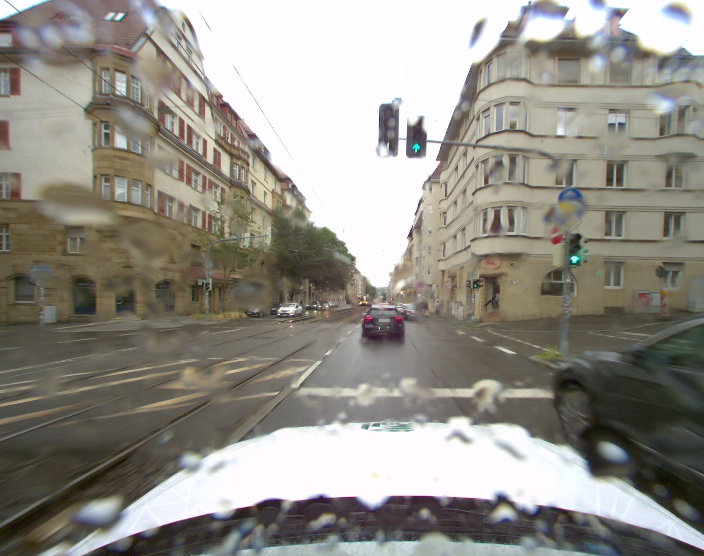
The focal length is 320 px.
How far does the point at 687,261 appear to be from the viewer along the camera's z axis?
1853 cm

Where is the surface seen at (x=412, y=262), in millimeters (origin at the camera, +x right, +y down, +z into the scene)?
(12656, -2974, 64741)

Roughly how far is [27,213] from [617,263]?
3787cm

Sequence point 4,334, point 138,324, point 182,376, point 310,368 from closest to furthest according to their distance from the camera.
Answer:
point 182,376, point 310,368, point 4,334, point 138,324

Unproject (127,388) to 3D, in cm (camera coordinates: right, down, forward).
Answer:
(-363, 180, 554)

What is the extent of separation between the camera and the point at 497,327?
636 inches

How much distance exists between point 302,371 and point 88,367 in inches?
173

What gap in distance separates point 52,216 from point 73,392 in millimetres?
23538

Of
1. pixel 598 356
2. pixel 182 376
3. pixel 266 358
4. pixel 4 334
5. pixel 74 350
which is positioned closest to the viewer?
pixel 598 356

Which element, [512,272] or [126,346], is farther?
[512,272]

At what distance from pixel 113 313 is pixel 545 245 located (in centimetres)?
2826

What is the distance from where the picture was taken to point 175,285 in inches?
1069

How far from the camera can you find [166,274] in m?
25.9

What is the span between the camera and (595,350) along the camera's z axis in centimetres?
293

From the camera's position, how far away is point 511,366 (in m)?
7.09

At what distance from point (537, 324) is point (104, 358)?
1792cm

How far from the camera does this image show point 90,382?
6031 millimetres

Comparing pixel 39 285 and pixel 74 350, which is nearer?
pixel 74 350

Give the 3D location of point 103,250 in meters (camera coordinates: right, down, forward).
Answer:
(-15.63, -1.60, 22.43)

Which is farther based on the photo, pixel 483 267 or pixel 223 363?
pixel 483 267

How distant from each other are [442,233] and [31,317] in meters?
33.3

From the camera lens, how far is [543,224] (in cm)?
1959

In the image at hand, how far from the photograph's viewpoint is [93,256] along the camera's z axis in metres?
22.5
